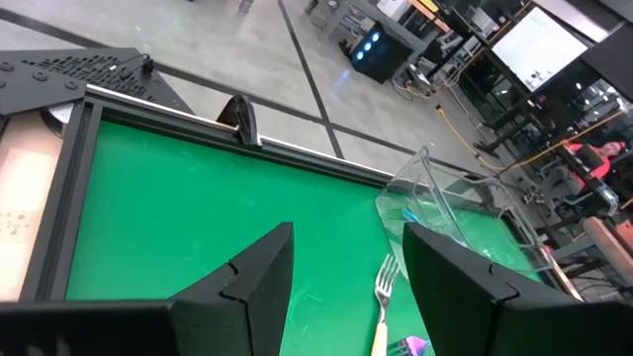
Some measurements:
**Estimate the sideways and vertical offset of the tan-handled fork from the gripper's line of sight.**
74 millimeters to the right / 187 millimeters down

**Along the approach direction, how far is the tan-handled fork past the fingertips?**
around 239 millimeters

